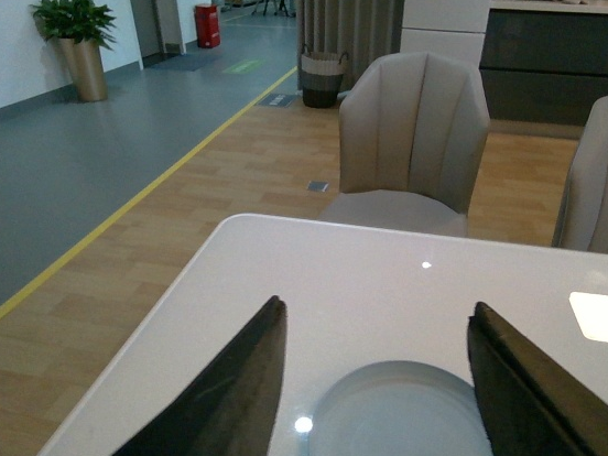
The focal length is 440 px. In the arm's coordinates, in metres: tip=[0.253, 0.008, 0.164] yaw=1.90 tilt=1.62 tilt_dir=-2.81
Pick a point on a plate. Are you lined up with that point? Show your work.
Plate: at (397, 423)
Going straight down, the gripper lands: below the picture
Gap right in the picture: about 0.062 m
Gap up in the picture: about 0.233 m
Picture right, in the arm's axes = (cos(yaw), sin(yaw)) = (cos(1.90), sin(1.90)) = (-0.323, 0.946)
Picture up, in the arm's axes = (-sin(yaw), cos(yaw)) = (-0.946, -0.323)
Move = gap right * picture right + gap up * picture up = 0.062 * (-0.323, 0.946) + 0.233 * (-0.946, -0.323) = (-0.240, -0.017) m
Goal = tip + move = (0.253, 0.008) + (-0.240, -0.017) = (0.013, -0.009) m
Distance to move = sqrt((-0.240)^2 + (-0.017)^2) = 0.241 m
Lined up (within 0.02 m)? 0.241 >= 0.02, so no
